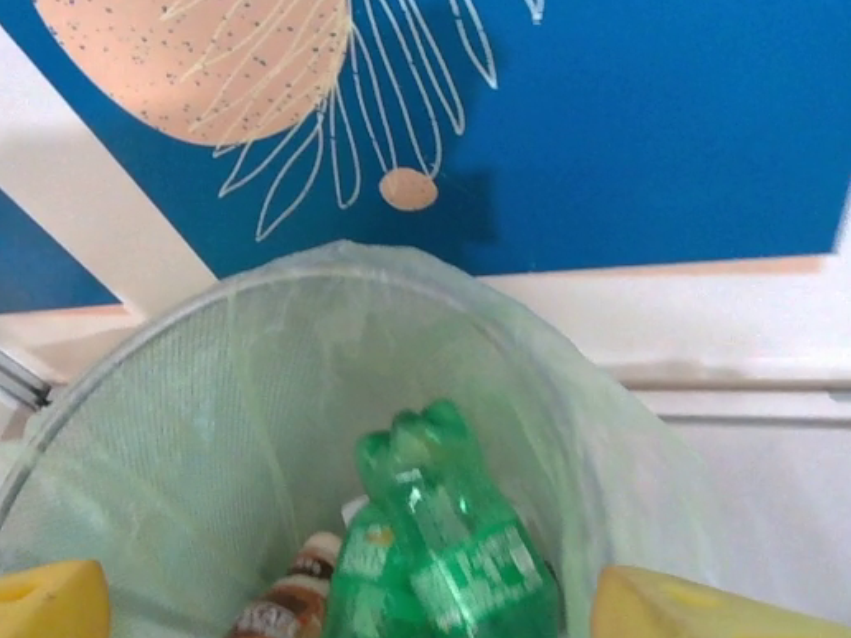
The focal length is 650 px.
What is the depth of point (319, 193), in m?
0.418
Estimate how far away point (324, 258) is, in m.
0.283
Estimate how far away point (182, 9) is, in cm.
32.5
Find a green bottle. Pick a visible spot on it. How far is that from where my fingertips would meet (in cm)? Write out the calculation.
Where the fingertips would meet: pixel (352, 594), depth ≈ 9.4 cm
Green bottle: pixel (487, 592), depth ≈ 28.1 cm
Forward = object depth - fingertip depth = 28.1 - 9.4 = 18.7 cm
Right of the fingertips ≈ 6.1 cm
Down from the fingertips ≈ 6.6 cm
Distance = sqrt(forward^2 + right^2 + down^2) = sqrt(18.7^2 + 6.1^2 + 6.6^2) = 20.7 cm
